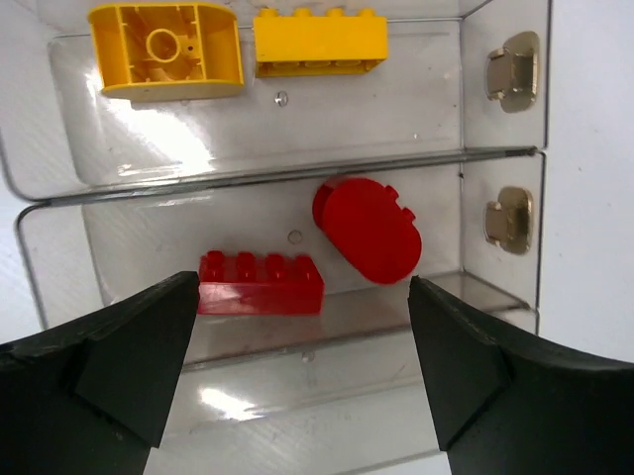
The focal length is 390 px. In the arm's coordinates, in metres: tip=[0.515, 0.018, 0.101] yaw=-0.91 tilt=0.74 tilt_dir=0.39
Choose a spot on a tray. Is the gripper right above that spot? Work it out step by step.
Tray: at (500, 152)
Spot straight below the gripper: (279, 252)
Gap right in the image ≈ 0.100 m
Gap up in the image ≈ 0.052 m
Image right, in the arm's axes = (cos(yaw), sin(yaw)) = (cos(-0.91), sin(-0.91)) = (0.614, -0.790)
Image up, in the arm's axes = (-sin(yaw), cos(yaw)) = (0.790, 0.614)
Move = gap right × image right + gap up × image up = 0.100 × (0.614, -0.790) + 0.052 × (0.790, 0.614) = (0.102, -0.047) m
Target = tip + move = (0.515, 0.018) + (0.102, -0.047) = (0.617, -0.029) m
Length of the move = √(0.102² + (-0.047)²) = 0.112 m
Lined up (within 0.02 m)? 0.112 ≥ 0.02, so no
